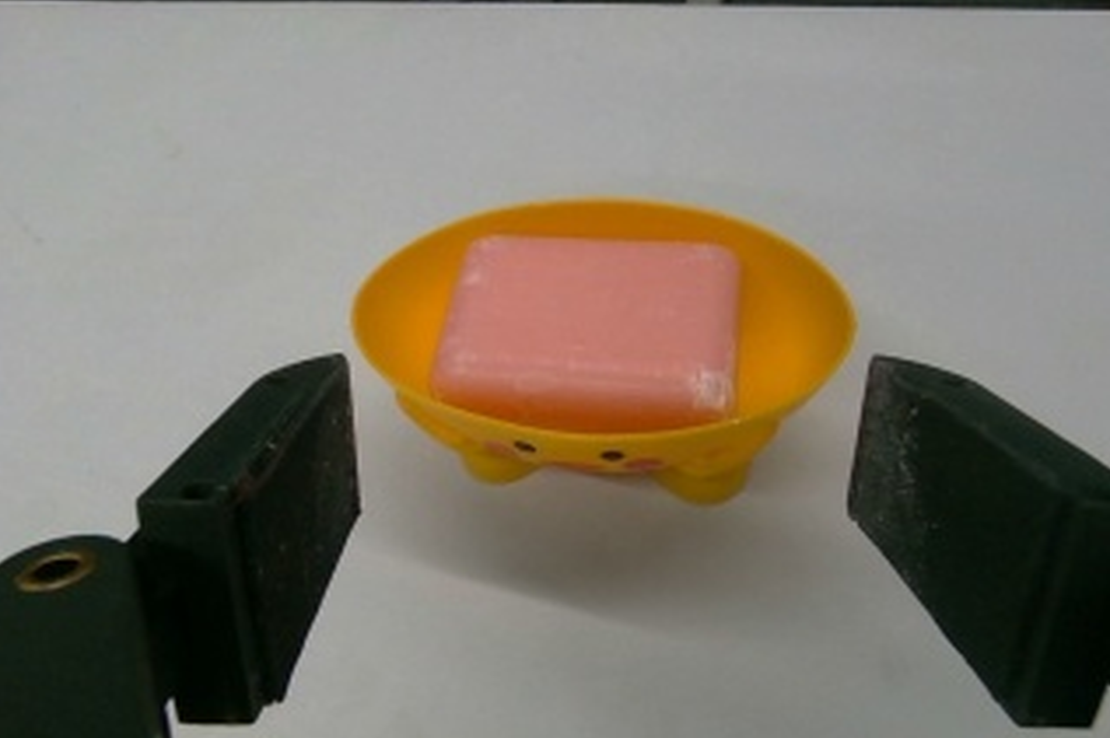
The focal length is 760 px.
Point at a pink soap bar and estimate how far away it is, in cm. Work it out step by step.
Position in the image: (590, 323)
Endpoints: (442, 335), (737, 335)
Span in pixels = 737 - 442 = 295 px
True span: about 7.3 cm
Distance = focal length * true span / span in pixels = 760 * 7.3 / 295 = 18.8 cm
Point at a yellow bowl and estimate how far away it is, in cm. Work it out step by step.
Position in the image: (796, 320)
Endpoints: (353, 319), (834, 368)
Span in pixels = sqrt((834 - 353)^2 + (368 - 319)^2) = 483 px
True span: about 12.3 cm
Distance = focal length * true span / span in pixels = 760 * 12.3 / 483 = 19.4 cm
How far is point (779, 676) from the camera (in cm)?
19.0
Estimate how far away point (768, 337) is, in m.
0.200
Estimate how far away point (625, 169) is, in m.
0.298
